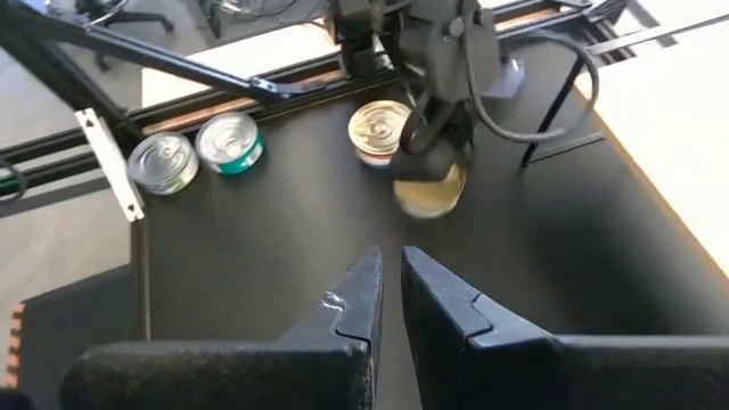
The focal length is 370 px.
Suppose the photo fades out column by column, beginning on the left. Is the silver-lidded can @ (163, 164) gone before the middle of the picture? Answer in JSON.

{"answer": "yes"}

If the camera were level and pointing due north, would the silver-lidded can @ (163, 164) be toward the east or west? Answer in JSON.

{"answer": "west"}

